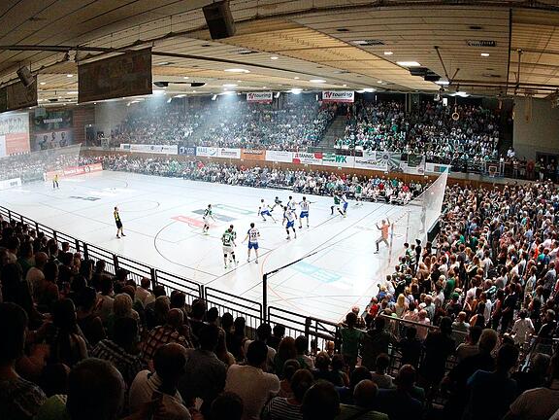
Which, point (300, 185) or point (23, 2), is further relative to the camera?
point (300, 185)

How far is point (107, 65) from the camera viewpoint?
858cm

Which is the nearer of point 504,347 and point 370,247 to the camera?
point 504,347

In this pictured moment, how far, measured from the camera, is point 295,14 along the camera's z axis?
8.04 metres

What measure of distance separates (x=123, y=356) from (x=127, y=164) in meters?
46.0

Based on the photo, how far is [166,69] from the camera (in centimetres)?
1831

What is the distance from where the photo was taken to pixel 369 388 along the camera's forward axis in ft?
10.3

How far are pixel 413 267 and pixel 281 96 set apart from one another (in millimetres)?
32669

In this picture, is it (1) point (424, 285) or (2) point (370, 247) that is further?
(2) point (370, 247)

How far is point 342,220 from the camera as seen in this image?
25104 mm

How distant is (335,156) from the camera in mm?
34758

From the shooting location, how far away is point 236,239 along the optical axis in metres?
20.9

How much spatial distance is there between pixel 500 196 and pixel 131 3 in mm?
18723

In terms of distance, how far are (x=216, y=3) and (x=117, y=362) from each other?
4.77 meters

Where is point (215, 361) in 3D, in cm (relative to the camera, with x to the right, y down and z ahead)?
(-50, 119, 377)

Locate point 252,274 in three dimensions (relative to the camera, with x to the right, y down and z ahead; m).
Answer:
(-0.92, 2.23, 16.49)

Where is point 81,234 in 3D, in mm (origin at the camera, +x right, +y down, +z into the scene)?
(-9199, 1147, 22024)

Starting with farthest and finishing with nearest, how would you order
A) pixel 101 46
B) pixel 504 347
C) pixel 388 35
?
pixel 101 46 → pixel 388 35 → pixel 504 347

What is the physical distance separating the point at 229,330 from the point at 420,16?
18.3ft

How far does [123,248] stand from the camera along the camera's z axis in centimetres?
1977

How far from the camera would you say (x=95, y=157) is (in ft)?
165

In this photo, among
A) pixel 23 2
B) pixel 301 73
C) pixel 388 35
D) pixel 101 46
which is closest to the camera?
pixel 23 2

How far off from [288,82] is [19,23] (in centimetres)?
1931
